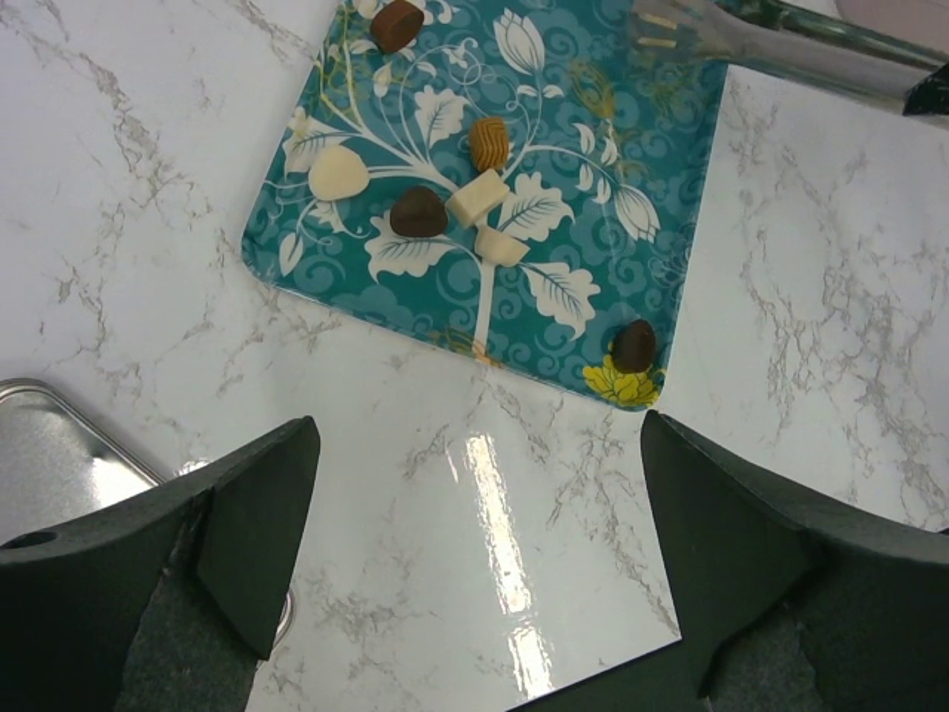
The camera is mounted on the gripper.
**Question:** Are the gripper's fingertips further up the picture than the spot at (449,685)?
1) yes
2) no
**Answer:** 1)

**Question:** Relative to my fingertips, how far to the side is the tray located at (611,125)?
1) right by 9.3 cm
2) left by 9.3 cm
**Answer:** 1)

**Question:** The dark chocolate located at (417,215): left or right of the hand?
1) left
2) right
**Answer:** 1)

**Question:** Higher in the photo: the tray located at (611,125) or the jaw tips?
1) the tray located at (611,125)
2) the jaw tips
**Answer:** 1)

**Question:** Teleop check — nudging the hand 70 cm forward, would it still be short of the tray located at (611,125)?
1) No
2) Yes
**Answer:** 1)

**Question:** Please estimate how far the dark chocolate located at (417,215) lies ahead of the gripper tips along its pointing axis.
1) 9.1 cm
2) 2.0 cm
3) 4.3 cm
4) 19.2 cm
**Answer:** 4)

